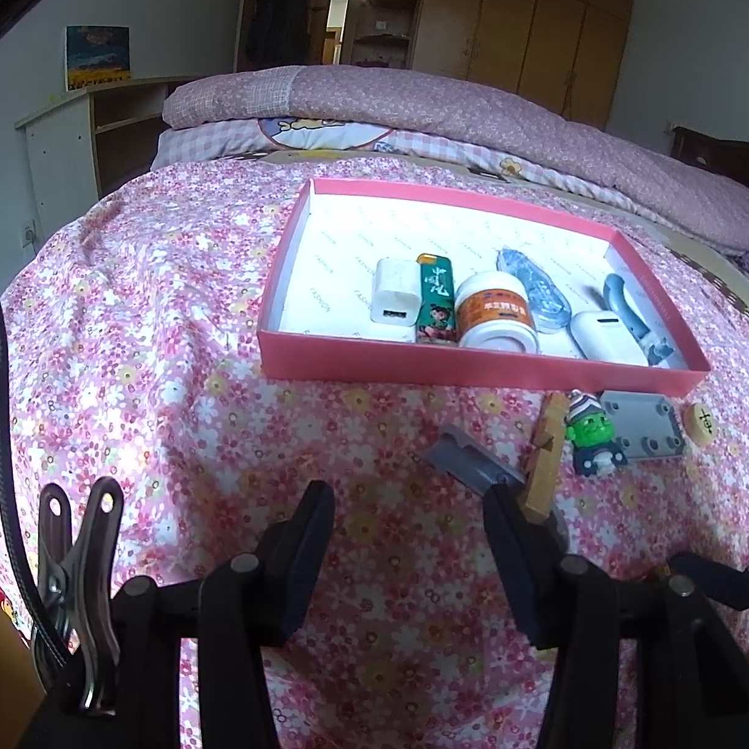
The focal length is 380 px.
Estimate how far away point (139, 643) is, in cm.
4.6
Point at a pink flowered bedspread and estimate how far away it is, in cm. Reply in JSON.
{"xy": [409, 669], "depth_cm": 11.2}
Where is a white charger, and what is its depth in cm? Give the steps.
Location: (396, 302)
Edge pixels: (394, 324), (400, 259)
Apparent size = sqrt((400 - 394)^2 + (324 - 259)^2) = 65 px
Actual size ≈ 3.6 cm
Depth = focal length * actual size / apparent size = 380 * 3.6 / 65 = 21.0 cm
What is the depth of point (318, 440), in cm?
16.2
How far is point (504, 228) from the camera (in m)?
0.29
